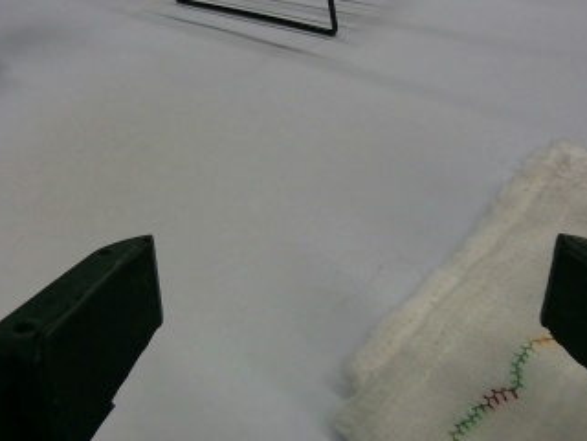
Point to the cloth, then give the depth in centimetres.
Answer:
(492, 311), 13.9 centimeters
